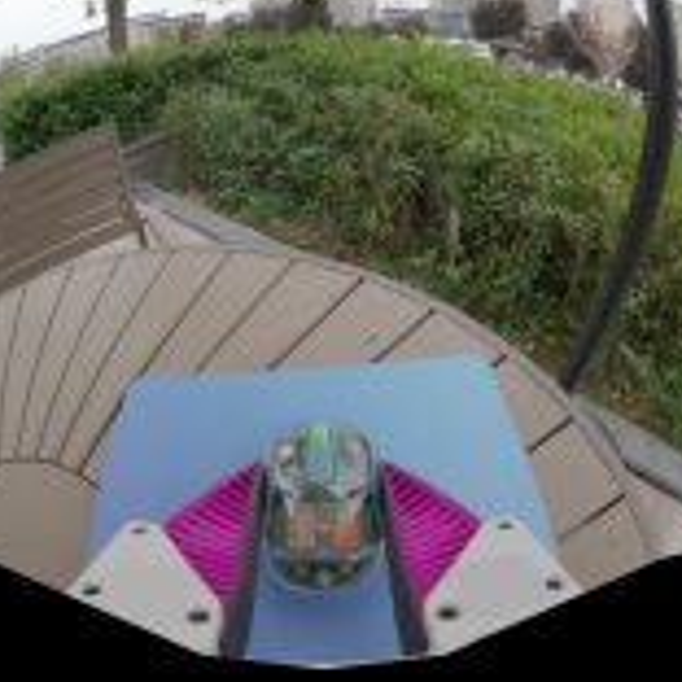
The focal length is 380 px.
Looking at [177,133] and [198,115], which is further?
[177,133]

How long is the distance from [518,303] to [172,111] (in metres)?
2.431

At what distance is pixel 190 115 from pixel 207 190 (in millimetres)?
538

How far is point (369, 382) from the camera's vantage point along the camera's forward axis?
255 mm

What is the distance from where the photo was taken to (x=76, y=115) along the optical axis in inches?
81.12

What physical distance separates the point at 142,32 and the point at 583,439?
5.233 metres

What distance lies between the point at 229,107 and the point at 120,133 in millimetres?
1445

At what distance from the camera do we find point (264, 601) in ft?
0.500

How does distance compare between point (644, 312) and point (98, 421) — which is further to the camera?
point (644, 312)

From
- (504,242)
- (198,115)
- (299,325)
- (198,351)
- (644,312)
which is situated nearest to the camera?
(198,351)

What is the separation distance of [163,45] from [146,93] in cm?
58.0

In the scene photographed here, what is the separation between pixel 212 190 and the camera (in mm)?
2153

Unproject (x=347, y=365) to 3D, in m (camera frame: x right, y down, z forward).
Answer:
(0.005, 0.017, 0.271)

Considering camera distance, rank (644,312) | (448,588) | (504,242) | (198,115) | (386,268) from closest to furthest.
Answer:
(448,588) < (644,312) < (504,242) < (386,268) < (198,115)

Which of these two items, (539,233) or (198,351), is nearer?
(198,351)

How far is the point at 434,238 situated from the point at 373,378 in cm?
134.7

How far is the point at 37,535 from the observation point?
0.158 metres

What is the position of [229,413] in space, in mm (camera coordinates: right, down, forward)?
(-71, 47, 235)

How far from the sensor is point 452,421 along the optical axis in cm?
23.0

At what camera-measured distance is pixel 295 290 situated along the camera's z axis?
335mm

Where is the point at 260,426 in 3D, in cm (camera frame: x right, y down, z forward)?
(-4.9, 5.3, 22.9)

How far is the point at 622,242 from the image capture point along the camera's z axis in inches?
17.87

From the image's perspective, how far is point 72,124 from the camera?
2.075 meters
